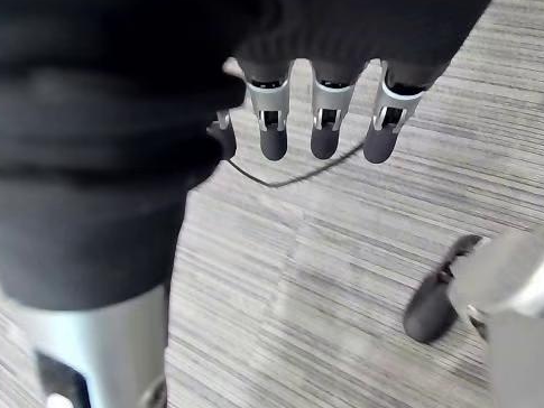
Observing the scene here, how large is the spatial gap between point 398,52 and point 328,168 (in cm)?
54.1

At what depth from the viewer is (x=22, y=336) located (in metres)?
0.762

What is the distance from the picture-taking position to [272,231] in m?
0.630

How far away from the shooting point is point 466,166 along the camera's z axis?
56.8 cm

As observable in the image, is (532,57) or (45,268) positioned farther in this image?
(532,57)

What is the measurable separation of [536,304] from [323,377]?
0.447 meters

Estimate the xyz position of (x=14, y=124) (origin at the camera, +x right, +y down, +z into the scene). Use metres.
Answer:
(-0.034, -0.010, 0.045)

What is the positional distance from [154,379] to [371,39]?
0.292 ft

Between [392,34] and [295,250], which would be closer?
[392,34]

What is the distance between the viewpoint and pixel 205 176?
64 mm

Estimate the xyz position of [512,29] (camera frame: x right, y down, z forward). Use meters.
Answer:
(0.406, -0.295, 0.593)

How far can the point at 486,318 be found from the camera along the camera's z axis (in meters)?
0.199

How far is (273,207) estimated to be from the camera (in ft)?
2.094

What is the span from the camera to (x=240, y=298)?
62.3 cm

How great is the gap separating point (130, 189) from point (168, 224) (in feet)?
0.037

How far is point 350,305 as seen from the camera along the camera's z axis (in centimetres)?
56.5

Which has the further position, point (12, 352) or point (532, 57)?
point (12, 352)

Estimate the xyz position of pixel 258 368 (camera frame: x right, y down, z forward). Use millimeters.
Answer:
(-24, 293, 587)

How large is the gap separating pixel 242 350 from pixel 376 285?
265mm

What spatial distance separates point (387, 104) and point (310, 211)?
0.472 m

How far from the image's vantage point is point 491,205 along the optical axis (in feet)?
1.775

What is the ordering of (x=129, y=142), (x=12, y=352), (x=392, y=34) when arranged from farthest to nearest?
(x=12, y=352), (x=392, y=34), (x=129, y=142)

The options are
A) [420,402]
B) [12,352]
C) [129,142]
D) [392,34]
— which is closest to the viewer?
[129,142]
